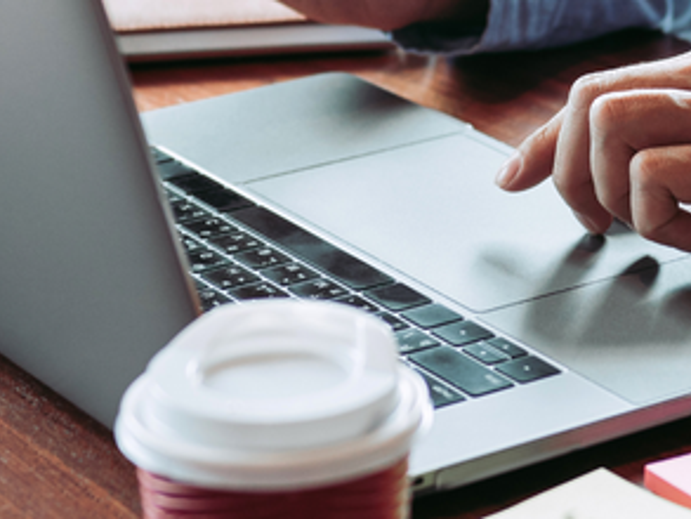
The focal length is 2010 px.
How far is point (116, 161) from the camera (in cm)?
62.4
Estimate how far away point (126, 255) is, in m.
0.644
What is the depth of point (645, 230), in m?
0.836
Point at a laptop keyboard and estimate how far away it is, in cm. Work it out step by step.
Position in the image: (331, 274)
Edge pixels: (152, 156), (543, 378)
Size in pixels = sqrt((543 - 152)^2 + (378 - 156)^2) = 450 px
Actual size: about 18.2 cm
Depth = focal length * actual size / size in pixels = 2010 * 18.2 / 450 = 81.3 cm
